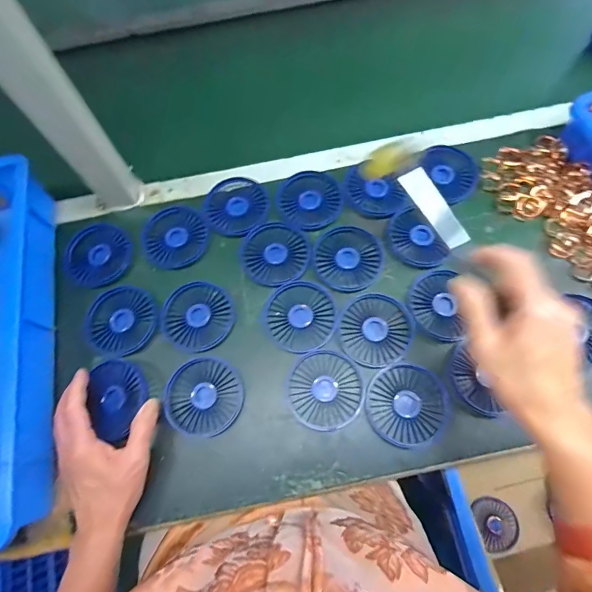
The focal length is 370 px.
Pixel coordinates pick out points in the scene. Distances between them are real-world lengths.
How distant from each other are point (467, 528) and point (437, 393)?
0.831 ft

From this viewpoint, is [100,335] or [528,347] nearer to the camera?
[528,347]

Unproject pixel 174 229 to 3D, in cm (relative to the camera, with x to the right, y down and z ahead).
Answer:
(-16.3, -8.9, 49.1)

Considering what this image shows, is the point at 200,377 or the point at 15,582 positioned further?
the point at 15,582

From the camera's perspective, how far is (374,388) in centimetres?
41.6

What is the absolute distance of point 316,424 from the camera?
409 millimetres

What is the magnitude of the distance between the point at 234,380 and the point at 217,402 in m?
0.031

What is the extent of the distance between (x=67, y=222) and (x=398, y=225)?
1.512 ft

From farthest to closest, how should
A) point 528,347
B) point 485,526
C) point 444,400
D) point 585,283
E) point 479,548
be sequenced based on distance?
point 485,526 > point 479,548 > point 585,283 > point 444,400 > point 528,347

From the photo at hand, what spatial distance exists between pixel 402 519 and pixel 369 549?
8.79 inches

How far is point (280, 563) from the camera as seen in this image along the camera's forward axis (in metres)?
0.243

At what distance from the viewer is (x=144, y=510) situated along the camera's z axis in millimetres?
396

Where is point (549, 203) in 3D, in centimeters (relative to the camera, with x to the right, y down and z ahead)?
(32.6, -11.9, 47.1)

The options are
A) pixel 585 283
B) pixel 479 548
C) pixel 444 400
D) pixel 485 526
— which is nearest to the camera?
pixel 444 400

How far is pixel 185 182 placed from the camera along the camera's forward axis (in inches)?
20.89

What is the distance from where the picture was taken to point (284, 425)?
407mm

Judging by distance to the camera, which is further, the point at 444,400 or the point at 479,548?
the point at 479,548

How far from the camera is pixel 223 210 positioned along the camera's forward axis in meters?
0.496

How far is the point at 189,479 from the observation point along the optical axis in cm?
40.2

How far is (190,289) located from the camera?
46.0cm

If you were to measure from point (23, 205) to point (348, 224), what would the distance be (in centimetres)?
39.6

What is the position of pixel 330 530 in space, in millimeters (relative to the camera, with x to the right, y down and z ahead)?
(26, 180, 281)

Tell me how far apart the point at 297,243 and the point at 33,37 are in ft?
1.059
